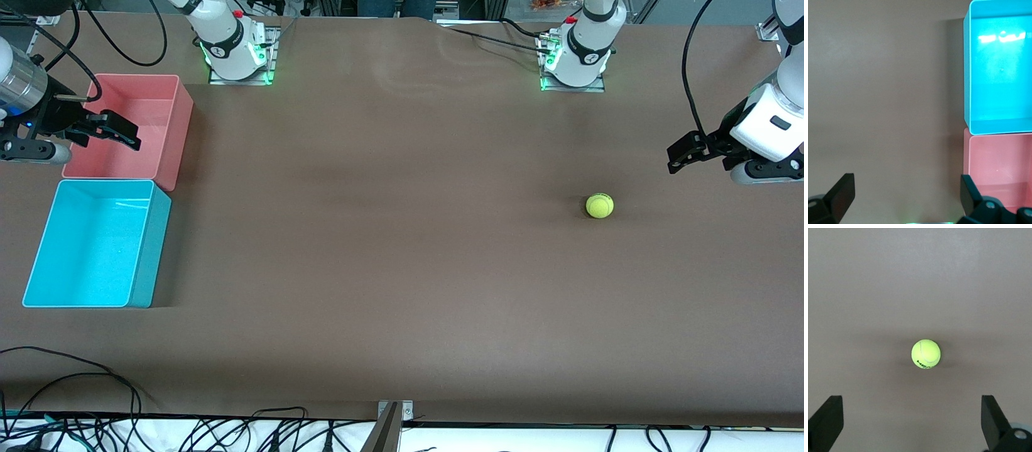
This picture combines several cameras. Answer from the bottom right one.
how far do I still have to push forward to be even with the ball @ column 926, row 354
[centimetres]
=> 33.4 centimeters
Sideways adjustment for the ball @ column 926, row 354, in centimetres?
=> Right by 0.8 centimeters
